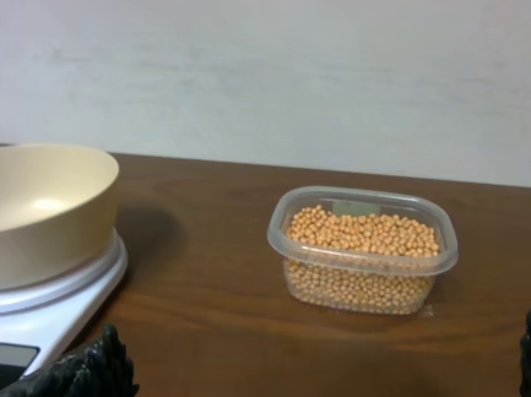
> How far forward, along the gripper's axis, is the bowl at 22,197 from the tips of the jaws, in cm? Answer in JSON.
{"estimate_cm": 28.1}
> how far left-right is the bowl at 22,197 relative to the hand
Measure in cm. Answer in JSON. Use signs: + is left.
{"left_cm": 28.5}
